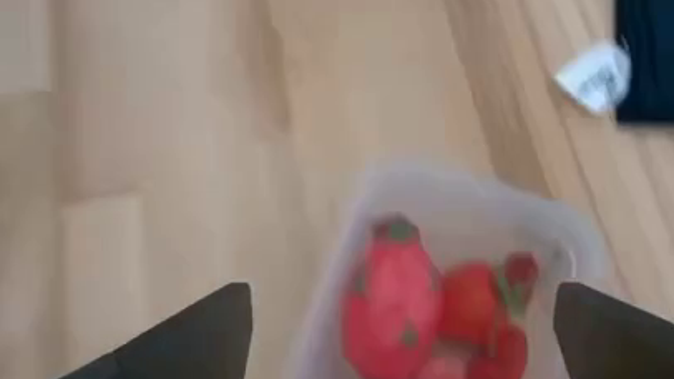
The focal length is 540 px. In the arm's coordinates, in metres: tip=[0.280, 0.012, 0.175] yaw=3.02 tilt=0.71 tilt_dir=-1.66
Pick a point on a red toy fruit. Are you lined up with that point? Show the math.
Red toy fruit: pixel (392, 295)
Spot straight below the gripper: (395, 356)
Offset right in the image: about -0.001 m
Offset up in the image: about 0.026 m
Image right, in the arm's axes = (cos(yaw), sin(yaw)) = (cos(3.02), sin(3.02)) = (-0.993, 0.121)
Image up, in the arm's axes = (-sin(yaw), cos(yaw)) = (-0.121, -0.993)
Move = offset right * image right + offset up * image up = -0.001 * (-0.993, 0.121) + 0.026 * (-0.121, -0.993) = (-0.002, -0.026) m
New position = tip + move = (0.280, 0.012) + (-0.002, -0.026) = (0.278, -0.014) m
Length of the move = sqrt((-0.002)^2 + (-0.026)^2) = 0.026 m
Lined up (within 0.02 m)? 0.026 >= 0.02, so no
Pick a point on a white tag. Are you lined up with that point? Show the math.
White tag: pixel (595, 77)
Spot straight below the gripper: (395, 356)
Offset right in the image: about 0.127 m
Offset up in the image: about 0.169 m
Image right, in the arm's axes = (cos(yaw), sin(yaw)) = (cos(3.02), sin(3.02)) = (-0.993, 0.121)
Image up, in the arm's axes = (-sin(yaw), cos(yaw)) = (-0.121, -0.993)
Move = offset right * image right + offset up * image up = 0.127 * (-0.993, 0.121) + 0.169 * (-0.121, -0.993) = (-0.147, -0.152) m
New position = tip + move = (0.280, 0.012) + (-0.147, -0.152) = (0.133, -0.140) m
Length of the move = sqrt((-0.147)^2 + (-0.152)^2) = 0.211 m
Lined up (within 0.02 m)? 0.211 >= 0.02, so no
